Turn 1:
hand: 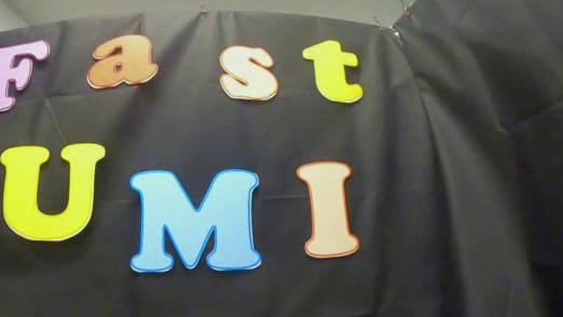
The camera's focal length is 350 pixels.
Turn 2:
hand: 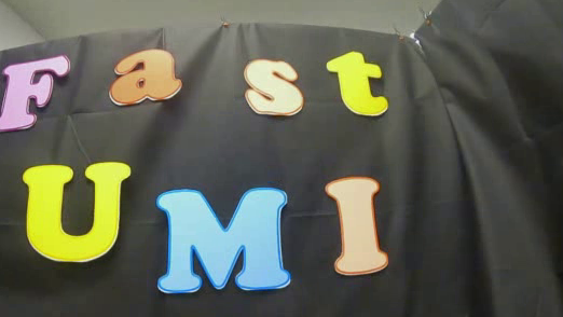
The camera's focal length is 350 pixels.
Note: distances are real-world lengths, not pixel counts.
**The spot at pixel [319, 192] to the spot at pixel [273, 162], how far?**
162 millimetres.

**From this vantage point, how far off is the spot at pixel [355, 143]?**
1066 millimetres.

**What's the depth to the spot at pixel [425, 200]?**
989 millimetres.

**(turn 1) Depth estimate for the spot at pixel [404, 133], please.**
1087 millimetres.

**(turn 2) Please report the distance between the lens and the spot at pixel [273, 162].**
992 millimetres.

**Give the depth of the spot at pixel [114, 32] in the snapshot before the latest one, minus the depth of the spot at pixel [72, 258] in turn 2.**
293 millimetres.

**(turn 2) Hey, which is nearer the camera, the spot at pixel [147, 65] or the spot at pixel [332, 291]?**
The spot at pixel [332, 291].

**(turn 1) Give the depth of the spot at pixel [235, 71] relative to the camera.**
1091 millimetres.

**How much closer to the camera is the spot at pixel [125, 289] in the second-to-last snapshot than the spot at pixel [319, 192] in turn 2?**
216 millimetres.

